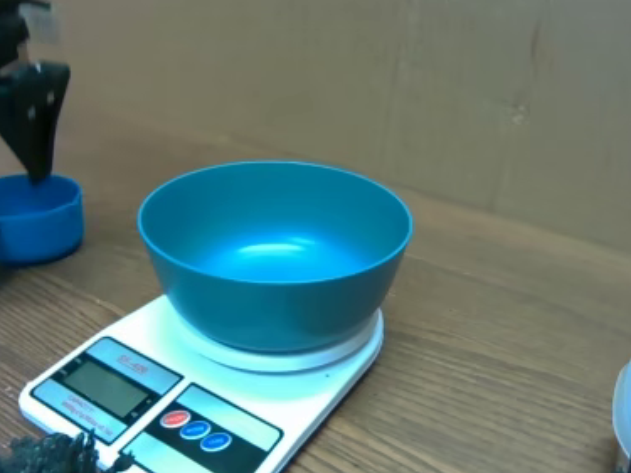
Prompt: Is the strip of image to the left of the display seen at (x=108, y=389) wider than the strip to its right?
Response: no

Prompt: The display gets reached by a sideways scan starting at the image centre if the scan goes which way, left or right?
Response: left

